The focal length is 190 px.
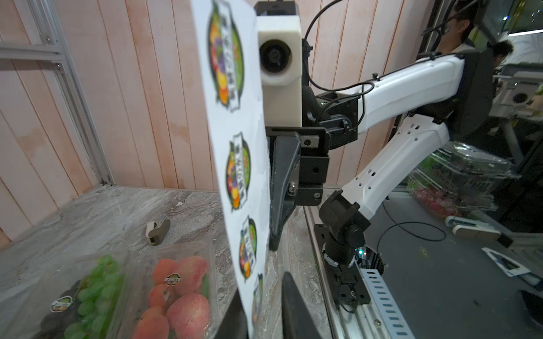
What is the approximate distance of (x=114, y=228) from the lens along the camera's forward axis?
19.13 inches

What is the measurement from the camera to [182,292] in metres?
0.303

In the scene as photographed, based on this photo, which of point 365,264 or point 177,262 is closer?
point 177,262

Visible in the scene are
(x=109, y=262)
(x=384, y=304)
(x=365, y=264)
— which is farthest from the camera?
(x=365, y=264)

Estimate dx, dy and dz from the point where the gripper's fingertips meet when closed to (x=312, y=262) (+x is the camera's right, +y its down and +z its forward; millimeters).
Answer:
(103, 136, 330)

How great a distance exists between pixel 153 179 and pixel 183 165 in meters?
0.135

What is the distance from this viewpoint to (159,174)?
27.40 inches

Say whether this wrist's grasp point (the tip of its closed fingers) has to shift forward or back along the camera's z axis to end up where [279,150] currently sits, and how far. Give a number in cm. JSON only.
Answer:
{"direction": "forward", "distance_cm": 5.1}

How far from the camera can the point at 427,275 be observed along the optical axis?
410mm

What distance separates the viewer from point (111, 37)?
0.527m

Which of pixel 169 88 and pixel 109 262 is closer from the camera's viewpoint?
pixel 109 262

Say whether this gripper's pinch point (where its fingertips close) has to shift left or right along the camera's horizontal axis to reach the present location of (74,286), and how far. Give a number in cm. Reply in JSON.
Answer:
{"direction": "left", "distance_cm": 31.4}

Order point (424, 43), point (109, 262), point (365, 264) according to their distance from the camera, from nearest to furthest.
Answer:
point (109, 262) < point (365, 264) < point (424, 43)

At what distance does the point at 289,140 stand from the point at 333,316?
331mm

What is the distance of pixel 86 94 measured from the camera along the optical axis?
586 millimetres

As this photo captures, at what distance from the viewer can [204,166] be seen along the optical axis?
0.681 m

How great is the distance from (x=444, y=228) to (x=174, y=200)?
2.612 feet

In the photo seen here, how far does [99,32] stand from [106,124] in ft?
0.802

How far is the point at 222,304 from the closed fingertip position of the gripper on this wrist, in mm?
310

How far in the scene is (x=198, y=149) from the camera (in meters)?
0.655

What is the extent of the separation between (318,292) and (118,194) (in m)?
0.643

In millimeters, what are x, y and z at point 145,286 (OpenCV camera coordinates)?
(-205, 178, 321)

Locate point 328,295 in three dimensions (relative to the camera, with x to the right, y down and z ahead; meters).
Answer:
(0.118, 0.220, 0.365)

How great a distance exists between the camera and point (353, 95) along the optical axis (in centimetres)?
26.3

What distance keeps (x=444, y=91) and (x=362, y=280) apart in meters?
0.344

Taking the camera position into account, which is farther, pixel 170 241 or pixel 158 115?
pixel 158 115

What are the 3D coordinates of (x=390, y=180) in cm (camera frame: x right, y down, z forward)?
(23.0, 1.2, 35.2)
